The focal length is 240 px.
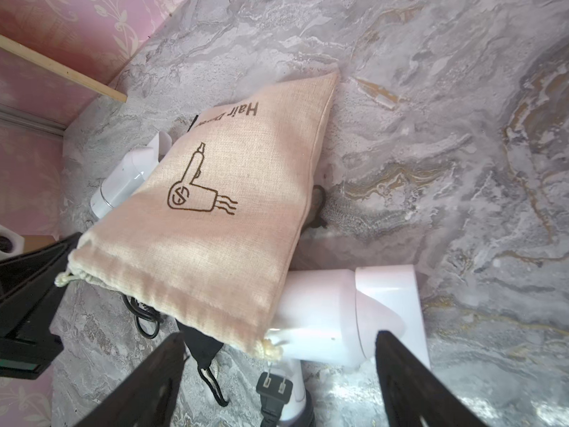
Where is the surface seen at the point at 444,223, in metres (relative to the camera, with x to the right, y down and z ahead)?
(0.124, 0.007, 0.191)

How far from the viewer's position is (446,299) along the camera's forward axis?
0.188m

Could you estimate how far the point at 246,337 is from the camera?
16.1cm

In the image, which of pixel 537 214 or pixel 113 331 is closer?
pixel 537 214

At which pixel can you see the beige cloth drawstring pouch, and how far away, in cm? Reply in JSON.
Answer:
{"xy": [200, 228], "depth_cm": 20.7}

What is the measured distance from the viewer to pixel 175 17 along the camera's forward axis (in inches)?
16.63

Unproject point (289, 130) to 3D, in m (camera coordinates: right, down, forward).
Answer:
(0.004, -0.074, 0.227)

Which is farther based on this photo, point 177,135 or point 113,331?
point 113,331

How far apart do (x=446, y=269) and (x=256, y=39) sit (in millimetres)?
325

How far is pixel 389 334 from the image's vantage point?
9.1 centimetres

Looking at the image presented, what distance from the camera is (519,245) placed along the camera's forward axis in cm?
16.9

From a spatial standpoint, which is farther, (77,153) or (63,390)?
(77,153)

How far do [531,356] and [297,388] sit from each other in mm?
162

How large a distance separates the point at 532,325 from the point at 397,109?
174 mm

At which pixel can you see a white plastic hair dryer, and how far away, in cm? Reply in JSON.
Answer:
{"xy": [130, 174], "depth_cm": 33.7}

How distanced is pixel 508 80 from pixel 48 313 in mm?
403

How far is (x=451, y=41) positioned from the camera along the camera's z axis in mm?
197

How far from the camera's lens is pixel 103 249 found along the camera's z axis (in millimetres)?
202

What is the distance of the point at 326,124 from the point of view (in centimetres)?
23.6
